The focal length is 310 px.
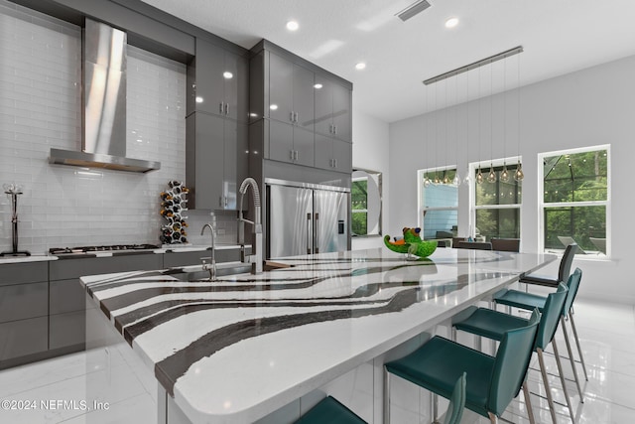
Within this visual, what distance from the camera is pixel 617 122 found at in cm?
424

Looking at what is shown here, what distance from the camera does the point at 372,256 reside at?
2.44 m

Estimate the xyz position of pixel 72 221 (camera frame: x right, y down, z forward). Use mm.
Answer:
(-2344, 95, 3016)

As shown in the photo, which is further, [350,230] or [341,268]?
[350,230]

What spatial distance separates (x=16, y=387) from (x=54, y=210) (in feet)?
4.93

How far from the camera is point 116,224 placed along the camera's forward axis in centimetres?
327

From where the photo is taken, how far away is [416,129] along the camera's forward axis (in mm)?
6359

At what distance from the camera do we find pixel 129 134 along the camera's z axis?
338 cm

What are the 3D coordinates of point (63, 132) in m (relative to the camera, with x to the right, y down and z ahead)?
(-2.41, -0.75, 2.98)

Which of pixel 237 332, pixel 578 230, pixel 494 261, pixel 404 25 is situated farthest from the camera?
pixel 578 230

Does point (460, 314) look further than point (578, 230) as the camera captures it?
No

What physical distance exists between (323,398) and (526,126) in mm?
5554

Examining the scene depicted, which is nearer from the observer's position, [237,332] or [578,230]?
[237,332]

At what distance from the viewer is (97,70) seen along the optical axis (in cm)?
299

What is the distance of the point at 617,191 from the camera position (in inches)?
167

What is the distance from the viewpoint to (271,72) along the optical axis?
3.84 meters

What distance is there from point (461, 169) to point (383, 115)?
6.10 ft

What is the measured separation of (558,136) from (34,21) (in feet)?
21.2

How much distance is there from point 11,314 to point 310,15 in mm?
3680

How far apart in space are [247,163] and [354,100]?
2.70 m

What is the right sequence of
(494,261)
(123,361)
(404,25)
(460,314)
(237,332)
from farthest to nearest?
(404,25) → (494,261) → (460,314) → (123,361) → (237,332)

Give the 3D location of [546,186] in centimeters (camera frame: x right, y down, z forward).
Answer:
(359, -40, 494)

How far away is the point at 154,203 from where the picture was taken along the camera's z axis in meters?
3.52
